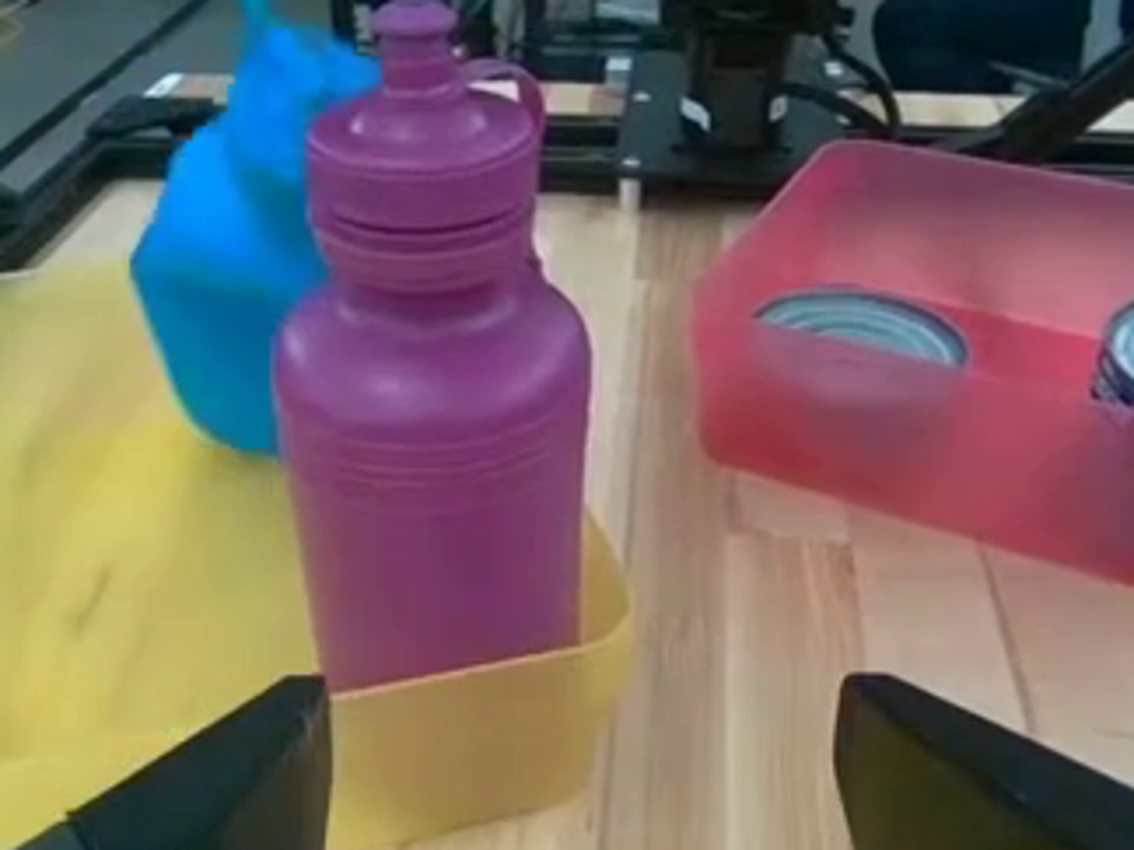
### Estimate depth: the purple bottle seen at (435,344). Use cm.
About 23.5 cm.

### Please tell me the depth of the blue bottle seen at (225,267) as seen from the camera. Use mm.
That's 355 mm.

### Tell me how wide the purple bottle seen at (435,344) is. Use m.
Something like 0.068 m.

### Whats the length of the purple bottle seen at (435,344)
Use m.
Estimated 0.133 m.

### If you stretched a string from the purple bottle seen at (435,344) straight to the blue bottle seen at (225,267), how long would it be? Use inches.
I'd say 5.8 in.

